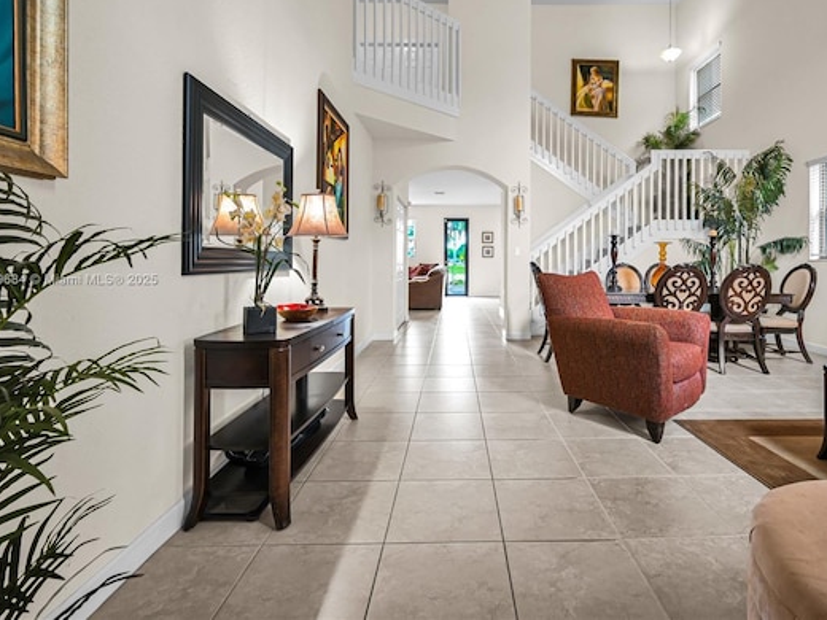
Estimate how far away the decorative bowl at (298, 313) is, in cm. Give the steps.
Opposite edges: (277, 312), (318, 312)
True size ≈ 20.9 cm
Apparent size = 318 - 277 = 41 px
Focal length ≈ 450 px
Distance = focal length * true size / apparent size = 450 * 20.9 / 41 = 229.4 cm
